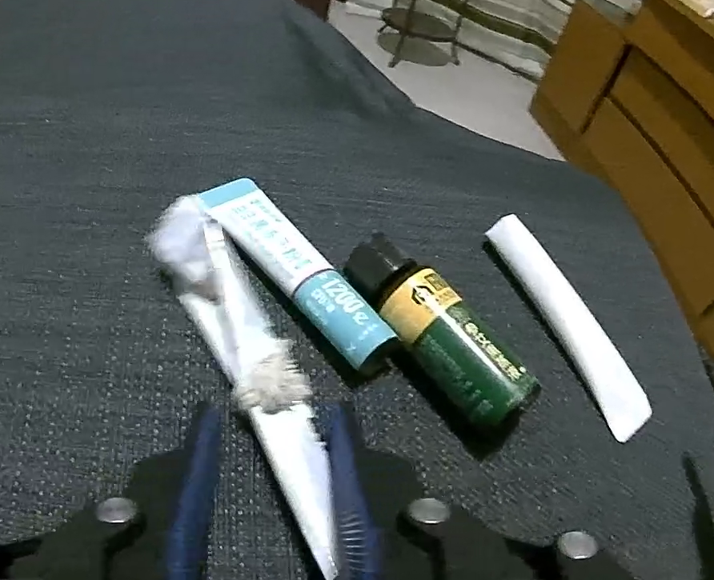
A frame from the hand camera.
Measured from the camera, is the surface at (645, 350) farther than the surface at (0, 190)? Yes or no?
yes
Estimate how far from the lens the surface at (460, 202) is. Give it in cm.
approx. 19.9 cm
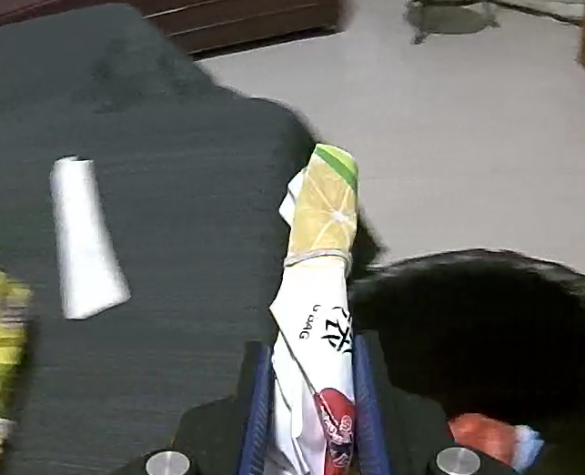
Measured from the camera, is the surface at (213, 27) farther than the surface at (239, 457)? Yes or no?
yes
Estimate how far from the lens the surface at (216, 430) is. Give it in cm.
approx. 8.8 cm
